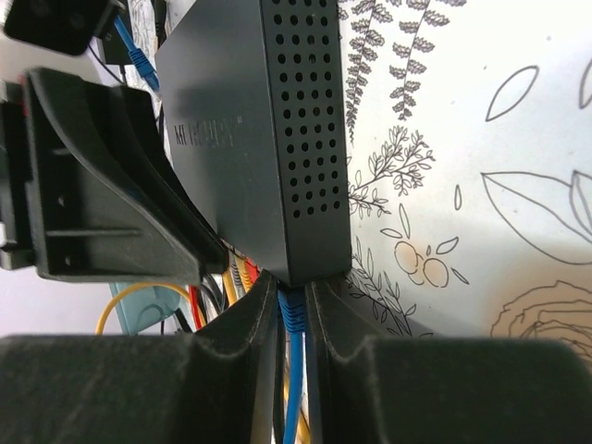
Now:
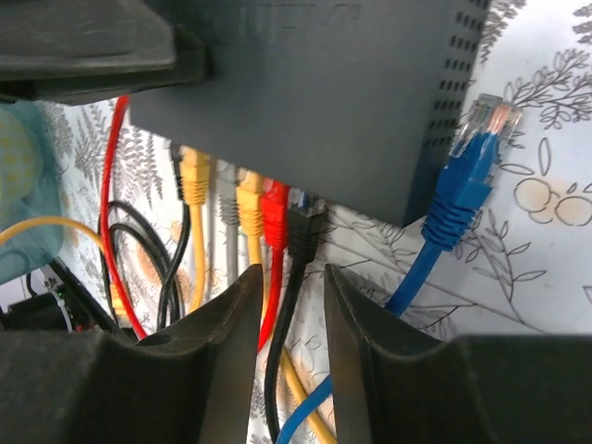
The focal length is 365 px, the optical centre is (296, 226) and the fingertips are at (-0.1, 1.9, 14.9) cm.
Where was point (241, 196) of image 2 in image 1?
[237, 262]
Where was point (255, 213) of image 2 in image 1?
[246, 275]
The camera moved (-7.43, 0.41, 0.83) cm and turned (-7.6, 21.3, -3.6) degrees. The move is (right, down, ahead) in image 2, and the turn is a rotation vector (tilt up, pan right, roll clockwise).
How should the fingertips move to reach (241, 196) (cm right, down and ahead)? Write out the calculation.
In image 1: (237, 262)
Lens distortion: small
With the camera's turn undone = (237, 262) rotated by (7.6, -21.3, 3.6) degrees = (81, 206)
Parallax in x = 81 - 241 = -160 px
Pixels from centre = 81 - 296 = -215 px
Depth = (focal length * move right - pixels from centre * move ahead) / parallax = (365 * (-7.43) - (-215) * 0.83) / (-160) = (-2711.95 - (-178.45)) / (-160) = -2533.5 / (-160) = 15.8 cm
Right of the camera = (x - centre x) * depth / focal length = (241 - 296) * 15.8 / 365 = -2.4 cm
Down from the camera = (y - centre y) * depth / focal length = (196 - 226) * 15.8 / 365 = -1.3 cm
Offset = (right, down, depth) - fingertips = (-2.4, -1.3, 15.8) - (-0.1, 1.9, 14.9) = (-2.3, -3.2, 0.9) cm
Would closing now pinch that exact spot? no
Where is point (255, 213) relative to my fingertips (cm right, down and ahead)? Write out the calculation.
In image 1: (246, 275)
Lens distortion: small
With the camera's turn undone = (246, 275) rotated by (7.6, -21.3, 3.6) degrees = (92, 221)
Parallax in x = 92 - 255 = -163 px
Pixels from centre = 92 - 296 = -204 px
Depth = (focal length * move right - pixels from centre * move ahead) / parallax = (365 * (-7.43) - (-204) * 0.83) / (-163) = (-2711.95 - (-169.32)) / (-163) = -2542.63 / (-163) = 15.6 cm
Right of the camera = (x - centre x) * depth / focal length = (255 - 296) * 15.6 / 365 = -1.8 cm
Down from the camera = (y - centre y) * depth / focal length = (213 - 226) * 15.6 / 365 = -0.6 cm
Offset = (right, down, depth) - fingertips = (-1.8, -0.6, 15.6) - (-0.1, 1.9, 14.9) = (-1.7, -2.5, 0.7) cm
Would closing now pinch that exact spot? no
